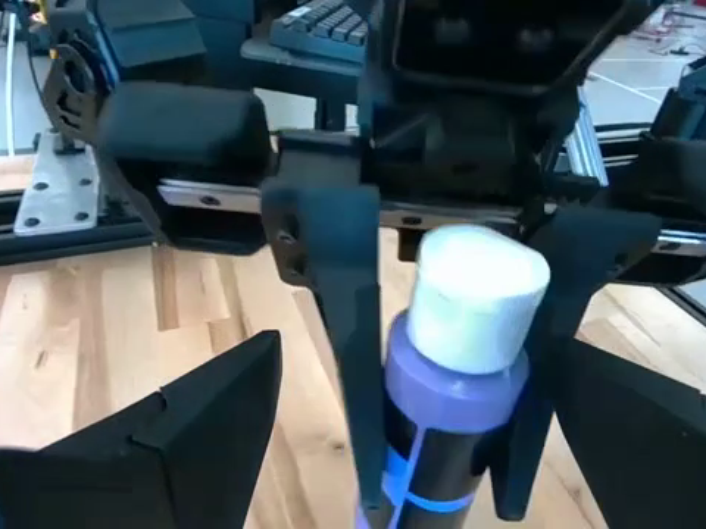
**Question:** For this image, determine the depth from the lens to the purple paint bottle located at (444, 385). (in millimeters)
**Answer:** Somewhere near 98 millimeters.

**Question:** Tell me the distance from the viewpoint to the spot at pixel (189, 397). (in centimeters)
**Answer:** 7.4 centimeters or so.

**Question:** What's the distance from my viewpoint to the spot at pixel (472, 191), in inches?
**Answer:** That's 5.4 inches.

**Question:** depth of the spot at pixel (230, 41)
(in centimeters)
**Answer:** Depth: 61.9 centimeters.

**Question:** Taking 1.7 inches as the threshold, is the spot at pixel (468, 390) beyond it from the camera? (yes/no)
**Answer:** Yes

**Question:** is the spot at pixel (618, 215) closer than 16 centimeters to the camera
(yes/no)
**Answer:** Yes

